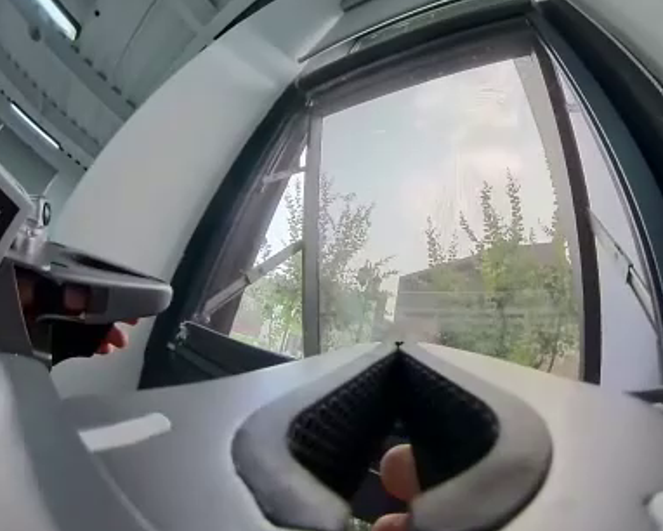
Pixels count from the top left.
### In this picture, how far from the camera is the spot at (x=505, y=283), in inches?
17.6 inches

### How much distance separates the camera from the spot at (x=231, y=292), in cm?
59.7 centimetres

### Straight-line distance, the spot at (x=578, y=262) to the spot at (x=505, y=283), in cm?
14.6 centimetres

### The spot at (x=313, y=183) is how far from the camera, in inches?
29.6 inches

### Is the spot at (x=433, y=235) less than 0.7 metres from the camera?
yes

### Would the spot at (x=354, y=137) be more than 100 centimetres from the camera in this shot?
no

